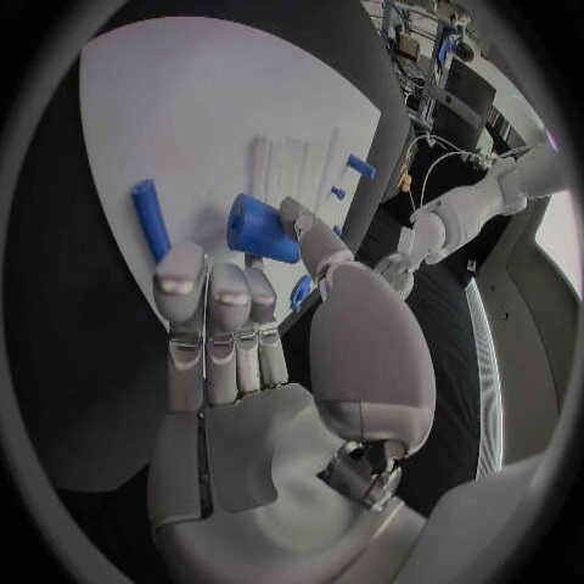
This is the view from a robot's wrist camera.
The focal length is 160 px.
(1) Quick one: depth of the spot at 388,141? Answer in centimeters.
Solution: 32cm
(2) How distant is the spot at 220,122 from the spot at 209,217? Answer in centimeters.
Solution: 6cm
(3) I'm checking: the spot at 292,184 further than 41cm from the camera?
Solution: no
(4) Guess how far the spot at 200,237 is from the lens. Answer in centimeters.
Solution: 12cm
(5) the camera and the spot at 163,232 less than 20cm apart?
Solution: yes
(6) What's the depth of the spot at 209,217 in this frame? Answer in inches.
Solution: 5in
